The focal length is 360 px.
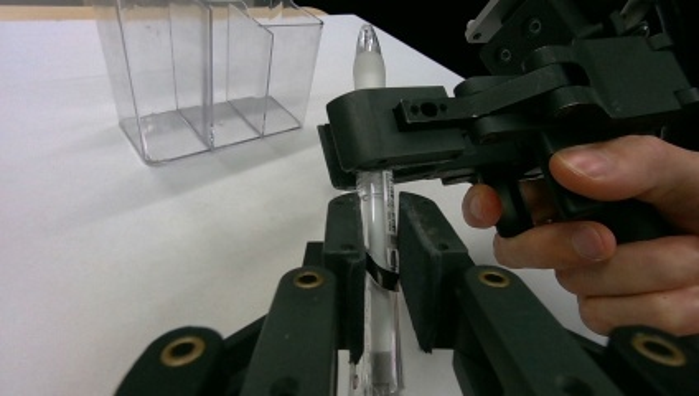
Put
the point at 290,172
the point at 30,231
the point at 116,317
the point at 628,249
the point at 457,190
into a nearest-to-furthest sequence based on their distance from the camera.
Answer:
1. the point at 628,249
2. the point at 116,317
3. the point at 30,231
4. the point at 290,172
5. the point at 457,190

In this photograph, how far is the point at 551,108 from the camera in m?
0.11

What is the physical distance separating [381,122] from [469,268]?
1.67 inches

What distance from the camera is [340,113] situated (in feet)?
0.30

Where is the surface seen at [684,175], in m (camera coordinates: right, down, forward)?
(0.111, -0.008, 0.118)

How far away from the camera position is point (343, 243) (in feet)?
0.24

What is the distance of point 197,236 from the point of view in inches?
7.89

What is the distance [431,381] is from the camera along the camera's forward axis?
6.74 inches

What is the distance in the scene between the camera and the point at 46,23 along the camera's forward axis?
0.34 m

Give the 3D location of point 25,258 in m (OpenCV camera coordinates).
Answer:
(-0.153, 0.028, 0.168)

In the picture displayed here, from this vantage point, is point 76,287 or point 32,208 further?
point 32,208

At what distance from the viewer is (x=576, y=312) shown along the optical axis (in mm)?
226

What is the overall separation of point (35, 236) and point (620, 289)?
261mm

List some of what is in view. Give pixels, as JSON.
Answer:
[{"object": "clear pen", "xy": [379, 240]}]

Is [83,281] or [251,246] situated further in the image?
[251,246]

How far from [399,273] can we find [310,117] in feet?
0.83

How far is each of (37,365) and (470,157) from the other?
0.624 ft

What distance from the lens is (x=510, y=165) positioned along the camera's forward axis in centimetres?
15.1
